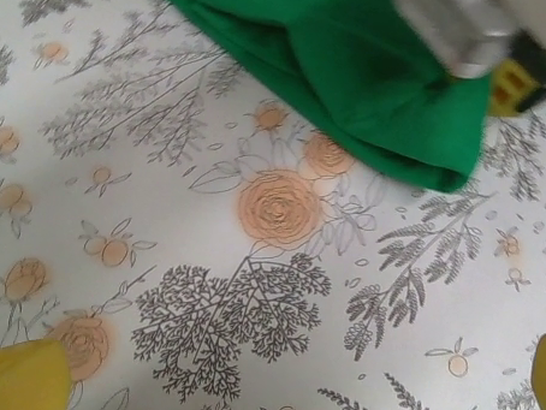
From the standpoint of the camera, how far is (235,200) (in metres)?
0.227

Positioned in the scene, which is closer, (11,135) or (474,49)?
(474,49)

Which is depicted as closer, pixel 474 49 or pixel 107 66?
pixel 474 49

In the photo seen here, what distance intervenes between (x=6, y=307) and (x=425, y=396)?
0.177 meters

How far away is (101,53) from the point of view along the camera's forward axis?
26.9 cm

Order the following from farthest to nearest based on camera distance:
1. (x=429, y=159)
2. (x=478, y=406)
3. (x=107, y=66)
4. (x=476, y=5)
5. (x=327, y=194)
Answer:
(x=107, y=66), (x=327, y=194), (x=429, y=159), (x=478, y=406), (x=476, y=5)

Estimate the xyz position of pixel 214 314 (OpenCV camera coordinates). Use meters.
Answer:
(-0.025, 0.046, 0.202)

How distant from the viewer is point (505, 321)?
0.201 metres

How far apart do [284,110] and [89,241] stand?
0.387 ft

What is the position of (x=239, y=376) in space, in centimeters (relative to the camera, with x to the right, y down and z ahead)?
(-1.3, 6.9, 19.1)

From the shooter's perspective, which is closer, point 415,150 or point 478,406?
point 478,406

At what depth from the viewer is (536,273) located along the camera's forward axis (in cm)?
21.1

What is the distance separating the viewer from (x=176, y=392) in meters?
0.188

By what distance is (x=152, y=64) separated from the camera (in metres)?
0.265

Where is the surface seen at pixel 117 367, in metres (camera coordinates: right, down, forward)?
(-0.062, 0.065, 0.192)

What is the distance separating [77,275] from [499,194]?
0.204m

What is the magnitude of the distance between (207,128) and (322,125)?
0.199 ft

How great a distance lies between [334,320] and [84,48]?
20.6cm

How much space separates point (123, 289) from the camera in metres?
0.206

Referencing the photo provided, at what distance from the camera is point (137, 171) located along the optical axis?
0.766 ft

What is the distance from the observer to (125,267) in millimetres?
211

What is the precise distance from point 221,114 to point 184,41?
60mm

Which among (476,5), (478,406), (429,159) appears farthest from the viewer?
(429,159)
